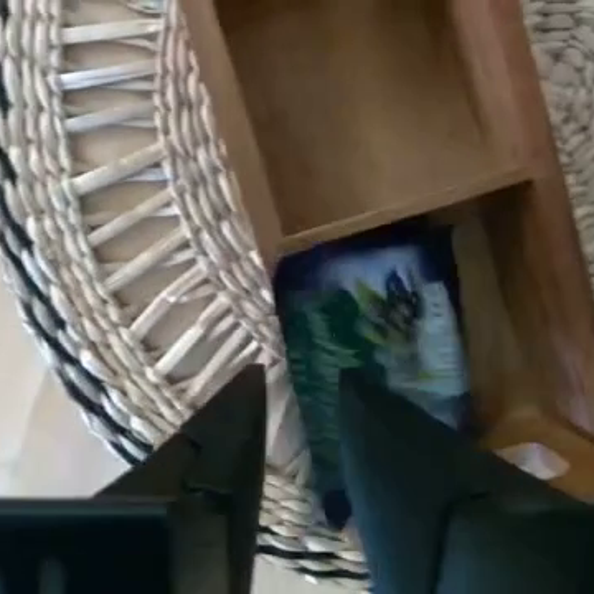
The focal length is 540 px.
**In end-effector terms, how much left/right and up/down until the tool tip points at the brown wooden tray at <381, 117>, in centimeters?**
Right by 2.7 cm, then up by 5.3 cm

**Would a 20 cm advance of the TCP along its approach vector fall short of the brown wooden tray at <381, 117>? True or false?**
False

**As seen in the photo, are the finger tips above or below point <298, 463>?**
Above

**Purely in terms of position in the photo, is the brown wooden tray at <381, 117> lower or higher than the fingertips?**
Higher

